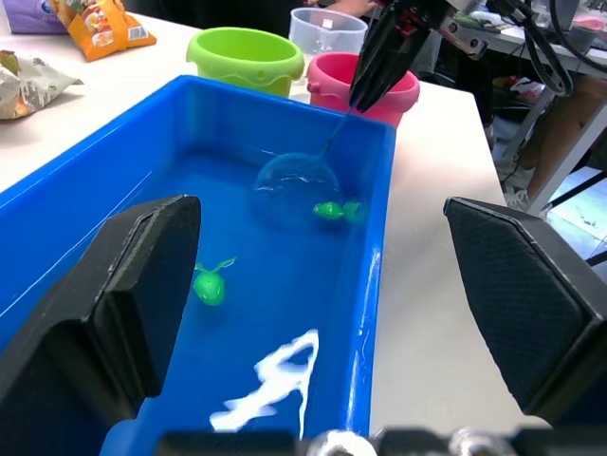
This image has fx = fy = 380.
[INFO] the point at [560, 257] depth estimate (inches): 2.5
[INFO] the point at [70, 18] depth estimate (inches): 20.3
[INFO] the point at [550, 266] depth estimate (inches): 2.4
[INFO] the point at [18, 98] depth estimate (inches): 14.0
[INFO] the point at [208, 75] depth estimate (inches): 13.6
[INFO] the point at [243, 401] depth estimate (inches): 7.2
